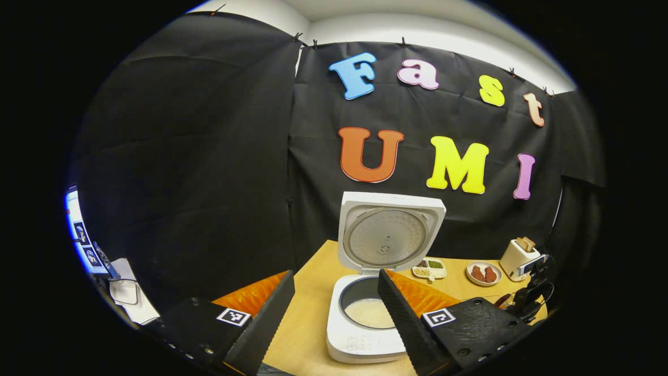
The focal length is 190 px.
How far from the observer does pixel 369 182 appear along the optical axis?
86.3 centimetres

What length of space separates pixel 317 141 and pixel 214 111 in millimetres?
532

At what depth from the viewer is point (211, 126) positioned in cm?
52.3

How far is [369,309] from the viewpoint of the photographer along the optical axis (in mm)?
357

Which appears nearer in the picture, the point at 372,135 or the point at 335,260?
the point at 335,260

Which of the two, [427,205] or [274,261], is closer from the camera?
[427,205]

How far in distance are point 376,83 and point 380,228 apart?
82.6 cm

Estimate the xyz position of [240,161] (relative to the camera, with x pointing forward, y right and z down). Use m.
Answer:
(0.674, -0.389, -0.128)

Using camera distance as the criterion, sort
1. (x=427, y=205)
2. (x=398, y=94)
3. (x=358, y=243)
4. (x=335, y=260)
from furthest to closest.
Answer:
(x=398, y=94), (x=335, y=260), (x=358, y=243), (x=427, y=205)

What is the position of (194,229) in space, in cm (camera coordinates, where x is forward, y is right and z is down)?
(51.5, -52.6, 16.8)

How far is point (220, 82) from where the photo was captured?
47.7 cm

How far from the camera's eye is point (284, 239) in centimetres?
95.6

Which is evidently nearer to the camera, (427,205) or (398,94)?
(427,205)

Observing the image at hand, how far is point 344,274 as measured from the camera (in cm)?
58.2

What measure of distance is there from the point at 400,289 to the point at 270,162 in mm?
824

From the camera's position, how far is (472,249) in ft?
2.32

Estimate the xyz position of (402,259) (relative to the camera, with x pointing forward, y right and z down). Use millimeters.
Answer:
(403, 173, 206)

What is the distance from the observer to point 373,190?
864 mm

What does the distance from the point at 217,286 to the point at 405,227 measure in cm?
82.7

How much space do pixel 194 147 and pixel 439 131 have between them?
1042mm

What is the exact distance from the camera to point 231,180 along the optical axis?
0.65m

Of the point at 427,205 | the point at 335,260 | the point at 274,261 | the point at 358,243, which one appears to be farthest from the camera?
the point at 274,261

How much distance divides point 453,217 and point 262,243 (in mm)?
970
